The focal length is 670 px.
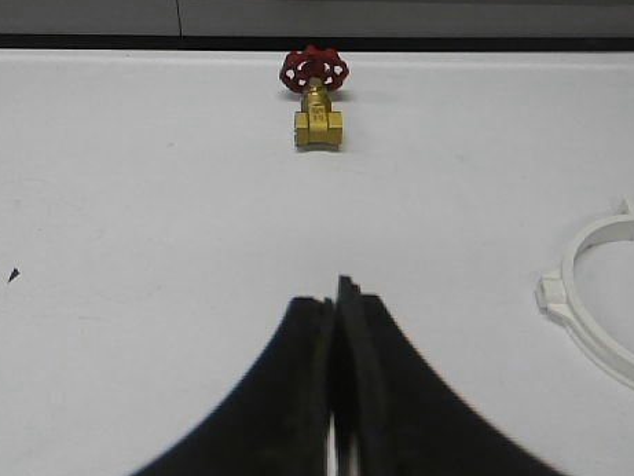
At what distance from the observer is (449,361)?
384mm

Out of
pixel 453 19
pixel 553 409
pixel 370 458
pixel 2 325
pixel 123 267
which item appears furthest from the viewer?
pixel 453 19

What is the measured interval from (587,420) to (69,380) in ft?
0.90

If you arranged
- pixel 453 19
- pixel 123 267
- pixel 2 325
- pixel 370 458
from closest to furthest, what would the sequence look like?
pixel 370 458 → pixel 2 325 → pixel 123 267 → pixel 453 19

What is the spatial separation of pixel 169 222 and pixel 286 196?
8.0 cm

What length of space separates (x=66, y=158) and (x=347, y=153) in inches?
7.82

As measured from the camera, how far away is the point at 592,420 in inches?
14.28

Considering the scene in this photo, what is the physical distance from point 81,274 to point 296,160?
0.17m

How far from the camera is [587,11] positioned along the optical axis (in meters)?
0.56

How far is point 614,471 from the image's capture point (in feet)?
1.13

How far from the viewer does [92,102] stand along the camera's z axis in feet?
1.70

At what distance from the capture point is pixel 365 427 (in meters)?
0.08

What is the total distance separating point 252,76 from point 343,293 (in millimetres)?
442

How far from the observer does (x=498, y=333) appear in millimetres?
396

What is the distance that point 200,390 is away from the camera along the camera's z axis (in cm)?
36.9

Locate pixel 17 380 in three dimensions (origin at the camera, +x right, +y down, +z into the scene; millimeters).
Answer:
(-158, 75, 371)

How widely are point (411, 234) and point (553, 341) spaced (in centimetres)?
10.8

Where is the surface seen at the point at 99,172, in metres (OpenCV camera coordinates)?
(-0.151, -0.046, 0.471)

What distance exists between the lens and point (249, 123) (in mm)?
509

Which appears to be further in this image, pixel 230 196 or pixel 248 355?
pixel 230 196

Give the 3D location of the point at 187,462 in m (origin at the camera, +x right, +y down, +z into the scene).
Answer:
(-0.013, 0.022, 0.069)

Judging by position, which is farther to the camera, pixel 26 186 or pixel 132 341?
pixel 26 186

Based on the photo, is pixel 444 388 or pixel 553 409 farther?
pixel 553 409
